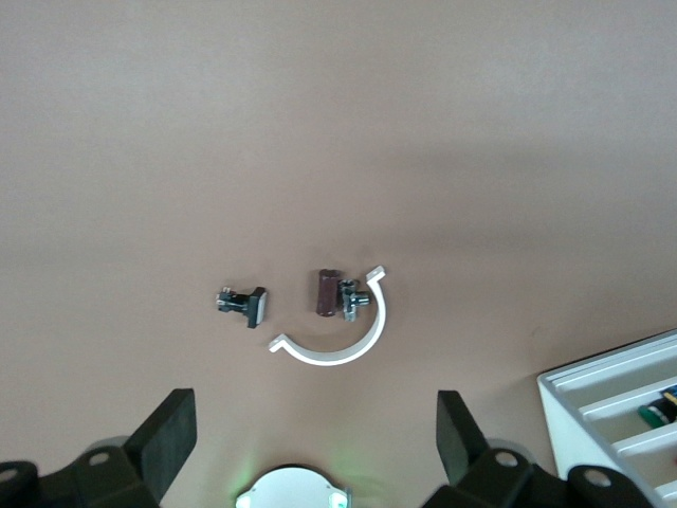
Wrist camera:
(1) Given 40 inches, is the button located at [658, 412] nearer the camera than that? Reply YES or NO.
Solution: YES
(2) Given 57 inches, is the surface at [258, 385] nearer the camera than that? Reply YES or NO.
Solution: YES
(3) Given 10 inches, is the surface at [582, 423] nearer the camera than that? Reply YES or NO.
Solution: NO
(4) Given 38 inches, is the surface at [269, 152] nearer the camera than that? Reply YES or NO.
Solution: YES
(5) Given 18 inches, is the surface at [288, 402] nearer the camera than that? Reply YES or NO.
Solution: NO
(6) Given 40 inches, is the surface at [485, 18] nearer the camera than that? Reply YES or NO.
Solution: YES
